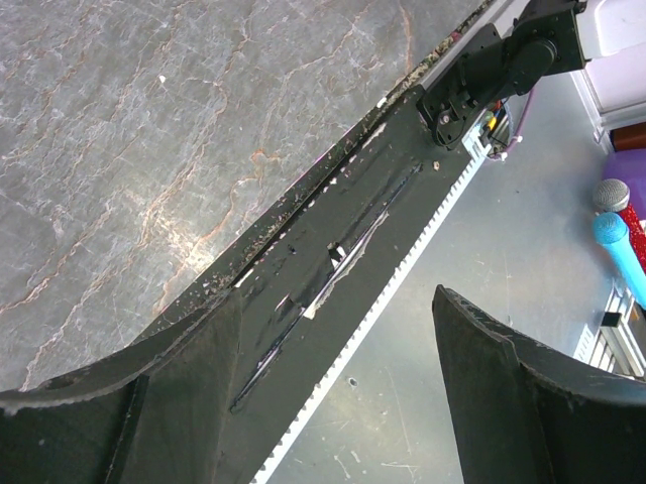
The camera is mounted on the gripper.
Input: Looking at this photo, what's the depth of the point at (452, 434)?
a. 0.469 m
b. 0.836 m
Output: a.
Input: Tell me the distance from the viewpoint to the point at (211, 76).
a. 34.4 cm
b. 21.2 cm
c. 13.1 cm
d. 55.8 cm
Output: a.
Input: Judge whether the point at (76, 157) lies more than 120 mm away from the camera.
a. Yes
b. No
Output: a.
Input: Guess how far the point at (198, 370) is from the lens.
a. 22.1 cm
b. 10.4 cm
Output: b.
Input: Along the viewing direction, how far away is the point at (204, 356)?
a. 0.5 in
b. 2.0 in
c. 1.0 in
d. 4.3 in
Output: d.
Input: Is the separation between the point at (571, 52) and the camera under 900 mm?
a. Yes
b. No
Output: a.
